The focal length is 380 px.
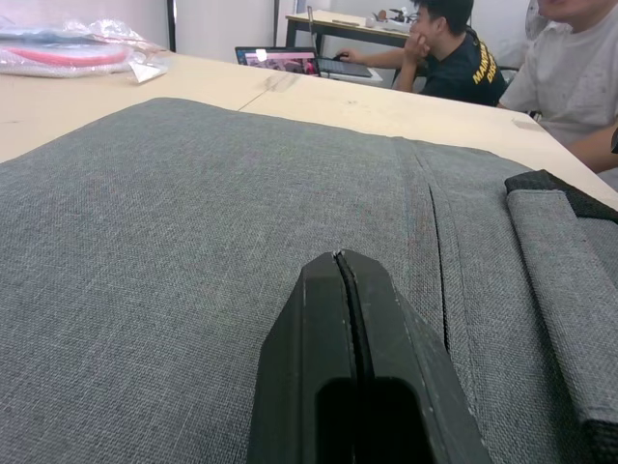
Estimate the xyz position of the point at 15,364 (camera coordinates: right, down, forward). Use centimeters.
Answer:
(-6.6, 3.0, 8.5)

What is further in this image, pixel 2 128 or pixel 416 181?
pixel 2 128

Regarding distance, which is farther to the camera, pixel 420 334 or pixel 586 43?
pixel 586 43

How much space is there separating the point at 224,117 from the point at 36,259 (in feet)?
0.504

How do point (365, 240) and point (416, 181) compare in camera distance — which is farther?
point (416, 181)

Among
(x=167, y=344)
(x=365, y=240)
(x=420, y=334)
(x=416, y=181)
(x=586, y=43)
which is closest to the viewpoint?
(x=420, y=334)

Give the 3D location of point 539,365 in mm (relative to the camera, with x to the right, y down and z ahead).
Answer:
(58, 34, 95)

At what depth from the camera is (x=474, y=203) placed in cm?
17.8

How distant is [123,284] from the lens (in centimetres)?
10.7

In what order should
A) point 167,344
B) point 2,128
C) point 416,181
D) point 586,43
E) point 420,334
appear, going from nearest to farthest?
point 420,334 < point 167,344 < point 416,181 < point 2,128 < point 586,43

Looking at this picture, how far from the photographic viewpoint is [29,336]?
9.1cm

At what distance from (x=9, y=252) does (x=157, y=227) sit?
0.140 feet

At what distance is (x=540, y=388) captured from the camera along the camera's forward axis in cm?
8.9

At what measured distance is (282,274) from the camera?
0.114 metres

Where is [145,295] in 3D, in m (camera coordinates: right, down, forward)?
(-0.045, 0.017, 0.104)

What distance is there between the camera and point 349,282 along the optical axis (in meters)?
0.074

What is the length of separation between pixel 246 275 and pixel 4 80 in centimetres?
48.0

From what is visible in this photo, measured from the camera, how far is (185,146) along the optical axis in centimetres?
19.3

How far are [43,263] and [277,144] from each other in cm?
12.7

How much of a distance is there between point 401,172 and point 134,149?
0.133m

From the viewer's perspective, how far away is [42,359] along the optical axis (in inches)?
3.40

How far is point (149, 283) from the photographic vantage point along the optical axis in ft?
0.353
